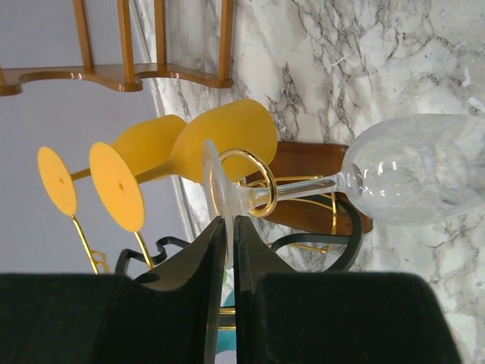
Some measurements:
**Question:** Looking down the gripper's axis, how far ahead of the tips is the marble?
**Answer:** 26.2 cm

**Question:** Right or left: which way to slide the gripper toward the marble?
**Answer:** right

